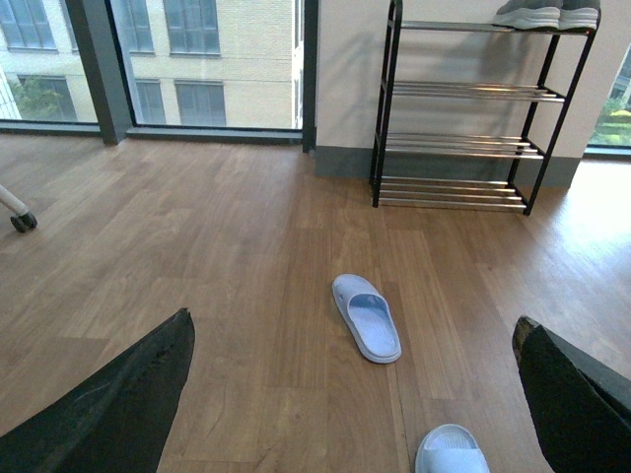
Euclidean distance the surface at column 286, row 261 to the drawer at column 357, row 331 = Not in this picture.
caster wheel in frame = Y.
Distance (the surface at column 376, row 255, the surface at column 145, row 249) = 0.605 m.
